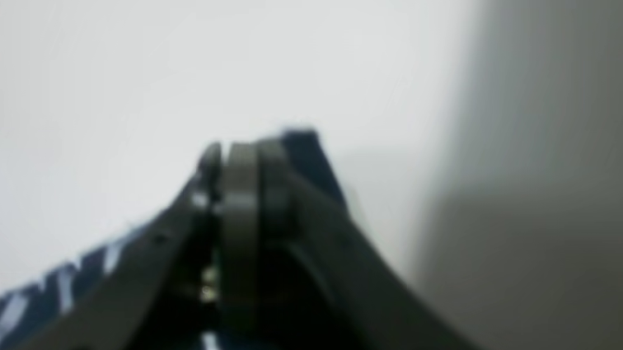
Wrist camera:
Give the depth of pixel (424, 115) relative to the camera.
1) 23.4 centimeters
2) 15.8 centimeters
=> 2
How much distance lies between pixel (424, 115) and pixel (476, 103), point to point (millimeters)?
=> 16 millimeters.
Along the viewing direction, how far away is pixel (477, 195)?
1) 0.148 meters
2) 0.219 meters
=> 1
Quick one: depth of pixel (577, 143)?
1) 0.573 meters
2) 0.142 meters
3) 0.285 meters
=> 2
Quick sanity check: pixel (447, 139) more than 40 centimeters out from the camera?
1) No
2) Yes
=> 1
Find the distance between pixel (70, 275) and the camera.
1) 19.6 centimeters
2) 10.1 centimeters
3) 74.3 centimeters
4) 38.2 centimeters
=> 1
